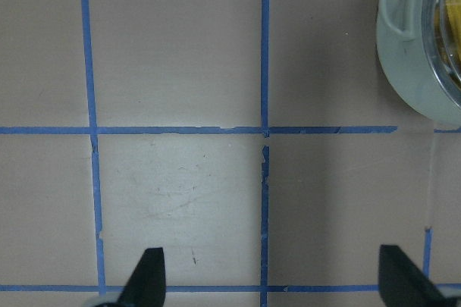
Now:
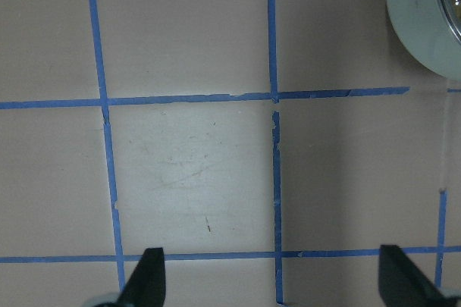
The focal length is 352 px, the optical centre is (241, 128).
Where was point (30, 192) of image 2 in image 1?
[13, 218]
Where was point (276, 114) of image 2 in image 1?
[266, 148]
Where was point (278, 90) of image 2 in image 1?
[269, 125]
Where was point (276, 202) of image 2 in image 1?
[263, 235]
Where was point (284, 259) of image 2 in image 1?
[269, 293]
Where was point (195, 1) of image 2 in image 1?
[189, 35]
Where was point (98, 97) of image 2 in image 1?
[87, 125]
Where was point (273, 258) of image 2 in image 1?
[258, 293]
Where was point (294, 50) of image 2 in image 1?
[285, 86]
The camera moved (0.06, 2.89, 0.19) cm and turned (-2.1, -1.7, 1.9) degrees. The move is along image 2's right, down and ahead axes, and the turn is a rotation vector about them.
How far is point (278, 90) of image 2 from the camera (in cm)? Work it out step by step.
Match in image 1: (269, 125)
Lens distortion: small
With the camera's turn undone = (269, 125) rotated by (2.1, 1.7, -1.9) degrees = (279, 111)
Parallax in y = 111 - 90 = 21 px
Pixels from centre = 111 - 128 = -17 px
Depth = (focal length * move down - pixels from centre * move ahead) / parallax = (352 * 2.89 - (-17) * 0.19) / 21 = (1017.28 - (-3.23)) / 21 = 1020.51 / 21 = 48.6 cm
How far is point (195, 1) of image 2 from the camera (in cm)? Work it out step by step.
Match in image 1: (189, 35)
Lens distortion: small
With the camera's turn undone = (189, 35) rotated by (2.1, 1.7, -1.9) degrees = (196, 23)
Parallax in y = 23 - 1 = 22 px
Pixels from centre = 23 - 128 = -105 px
Depth = (focal length * move down - pixels from centre * move ahead) / parallax = (352 * 2.89 - (-105) * 0.19) / 22 = (1017.28 - (-19.95)) / 22 = 1037.23 / 22 = 47.1 cm
